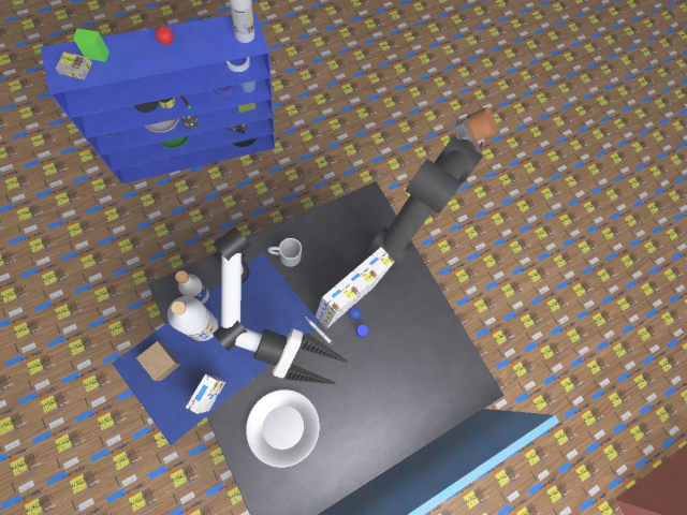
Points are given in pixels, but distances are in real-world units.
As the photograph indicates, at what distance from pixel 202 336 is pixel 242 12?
1121mm

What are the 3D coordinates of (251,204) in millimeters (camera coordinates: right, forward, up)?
(-464, 2223, 269)

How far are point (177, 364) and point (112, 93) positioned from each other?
1.118m

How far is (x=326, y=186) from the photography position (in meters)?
2.302

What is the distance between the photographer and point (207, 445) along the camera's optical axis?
1881mm

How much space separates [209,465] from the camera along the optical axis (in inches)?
73.26

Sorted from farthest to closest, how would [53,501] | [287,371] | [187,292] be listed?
[53,501] > [187,292] > [287,371]

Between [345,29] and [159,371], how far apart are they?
2.244 metres

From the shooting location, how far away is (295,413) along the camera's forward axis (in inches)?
50.26

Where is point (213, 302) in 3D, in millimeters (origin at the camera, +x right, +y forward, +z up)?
(-398, 1343, -136)

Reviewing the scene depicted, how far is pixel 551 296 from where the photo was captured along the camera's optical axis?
2270 mm

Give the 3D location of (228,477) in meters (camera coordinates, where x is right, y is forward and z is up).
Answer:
(-0.487, 1.855, -0.931)

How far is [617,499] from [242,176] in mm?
2344

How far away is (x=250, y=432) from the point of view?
4.064 feet

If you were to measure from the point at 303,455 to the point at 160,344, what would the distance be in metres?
0.506

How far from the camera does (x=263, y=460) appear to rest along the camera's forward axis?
4.004 feet

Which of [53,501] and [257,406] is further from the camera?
[53,501]

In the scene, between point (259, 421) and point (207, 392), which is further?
point (259, 421)

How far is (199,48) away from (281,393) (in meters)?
1.278

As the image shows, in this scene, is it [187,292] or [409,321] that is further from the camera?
[409,321]

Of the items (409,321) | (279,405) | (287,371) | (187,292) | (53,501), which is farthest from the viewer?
(53,501)

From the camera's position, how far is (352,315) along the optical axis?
1350mm

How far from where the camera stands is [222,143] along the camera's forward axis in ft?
7.038
